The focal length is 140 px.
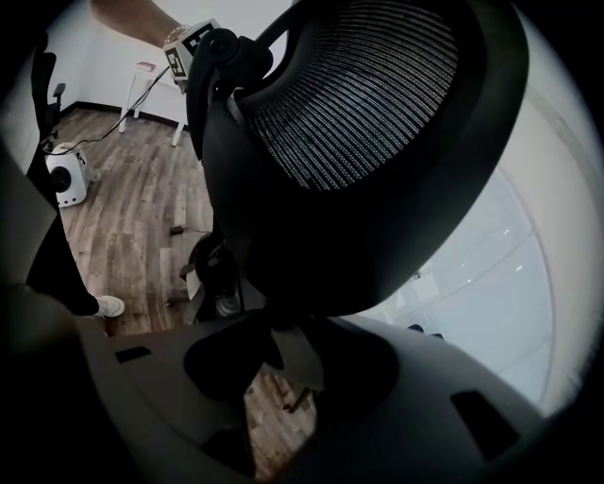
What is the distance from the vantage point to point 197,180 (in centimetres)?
135.3

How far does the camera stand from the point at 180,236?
95.8cm

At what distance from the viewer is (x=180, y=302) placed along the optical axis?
0.735m

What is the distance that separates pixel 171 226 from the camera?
0.930 metres

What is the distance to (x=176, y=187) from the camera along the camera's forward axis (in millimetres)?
1103

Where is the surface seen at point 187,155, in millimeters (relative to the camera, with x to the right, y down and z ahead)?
(-1452, -1094, 1387)

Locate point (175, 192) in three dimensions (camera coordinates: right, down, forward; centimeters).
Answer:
(-120.8, -46.5, 107.7)

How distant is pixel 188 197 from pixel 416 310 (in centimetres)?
235.5

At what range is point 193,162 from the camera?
4.680 ft

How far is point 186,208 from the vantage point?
1.106 m

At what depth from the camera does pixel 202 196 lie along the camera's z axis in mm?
1312

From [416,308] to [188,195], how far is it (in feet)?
7.769

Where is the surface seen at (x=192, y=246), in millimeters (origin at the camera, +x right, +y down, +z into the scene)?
(-875, 47, 1005)

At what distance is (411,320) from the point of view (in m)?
0.939
